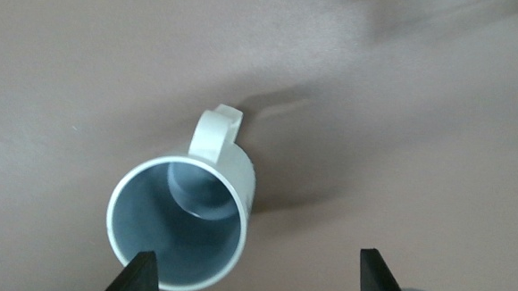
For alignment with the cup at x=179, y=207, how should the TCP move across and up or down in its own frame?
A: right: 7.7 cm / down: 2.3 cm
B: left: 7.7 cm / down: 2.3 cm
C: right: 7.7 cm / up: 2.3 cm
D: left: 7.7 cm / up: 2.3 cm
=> B: left: 7.7 cm / down: 2.3 cm
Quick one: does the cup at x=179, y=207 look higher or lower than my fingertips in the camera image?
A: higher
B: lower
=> A: higher
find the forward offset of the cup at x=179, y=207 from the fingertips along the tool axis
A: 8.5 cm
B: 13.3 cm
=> B: 13.3 cm
